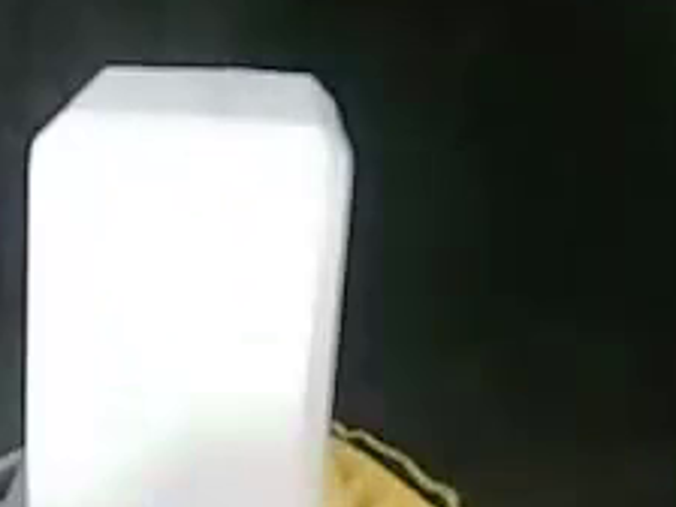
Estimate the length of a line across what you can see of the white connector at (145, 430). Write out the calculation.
True size ≈ 2.2 cm
Opposite edges: (26, 427), (328, 436)
Size in pixels = sqrt((328 - 26)^2 + (436 - 427)^2) = 302 px
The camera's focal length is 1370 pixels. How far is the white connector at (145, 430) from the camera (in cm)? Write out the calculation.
Distance = focal length * true size / size in pixels = 1370 * 2.2 / 302 = 10.0 cm
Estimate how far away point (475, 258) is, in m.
0.13
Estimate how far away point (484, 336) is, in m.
0.13
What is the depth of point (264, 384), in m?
0.10
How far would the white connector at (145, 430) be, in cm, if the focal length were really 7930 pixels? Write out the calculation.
Distance = focal length * true size / size in pixels = 7930 * 2.2 / 302 = 57.8 cm
